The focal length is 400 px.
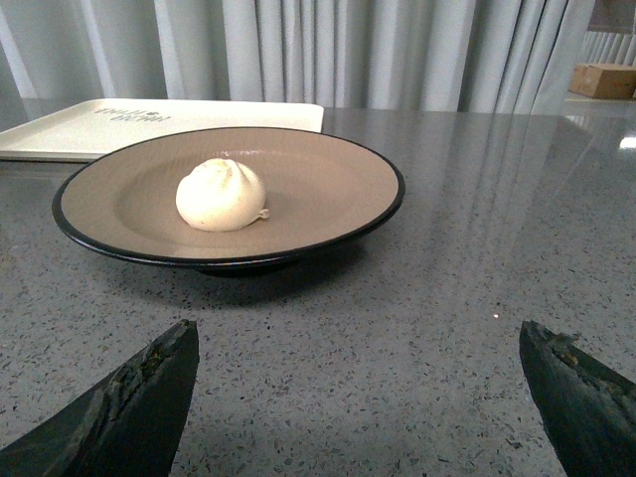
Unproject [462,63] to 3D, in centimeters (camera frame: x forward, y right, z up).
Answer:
(64.8, 23.8, 29.7)

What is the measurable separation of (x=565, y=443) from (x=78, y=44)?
34.36 inches

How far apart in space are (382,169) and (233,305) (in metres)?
0.145

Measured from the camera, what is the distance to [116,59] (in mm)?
651

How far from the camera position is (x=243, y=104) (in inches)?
25.46

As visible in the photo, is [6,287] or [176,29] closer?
[6,287]

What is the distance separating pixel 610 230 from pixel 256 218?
27.9 centimetres

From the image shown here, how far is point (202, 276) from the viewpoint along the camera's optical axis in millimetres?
247

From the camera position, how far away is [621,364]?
0.628 ft

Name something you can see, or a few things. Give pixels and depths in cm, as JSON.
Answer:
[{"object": "plate", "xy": [328, 183], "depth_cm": 30.8}, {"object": "tray", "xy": [61, 133], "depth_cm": 52.1}, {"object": "bun", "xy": [221, 196], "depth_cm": 23.5}]

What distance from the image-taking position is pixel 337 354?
0.193 meters

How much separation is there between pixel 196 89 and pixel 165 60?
0.065m

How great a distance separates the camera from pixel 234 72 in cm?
67.0

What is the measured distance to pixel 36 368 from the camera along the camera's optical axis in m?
0.182

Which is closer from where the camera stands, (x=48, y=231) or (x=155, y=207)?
(x=155, y=207)

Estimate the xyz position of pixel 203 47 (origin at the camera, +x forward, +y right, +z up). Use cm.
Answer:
(65.8, -19.3, 32.9)

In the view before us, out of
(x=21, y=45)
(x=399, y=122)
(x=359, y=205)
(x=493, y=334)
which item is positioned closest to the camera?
(x=493, y=334)

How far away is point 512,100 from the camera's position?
0.673 metres
